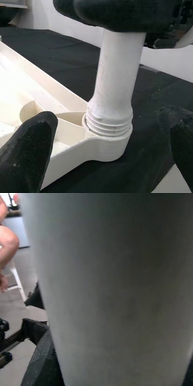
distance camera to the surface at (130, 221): 1.4 in
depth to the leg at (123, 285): 1.7 in
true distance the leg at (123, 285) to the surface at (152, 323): 0.6 in
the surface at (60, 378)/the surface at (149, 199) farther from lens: the surface at (60, 378)
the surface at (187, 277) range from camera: 1.7 in
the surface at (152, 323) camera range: 1.8 in
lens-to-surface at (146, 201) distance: 1.4 in
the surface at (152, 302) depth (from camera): 1.7 in
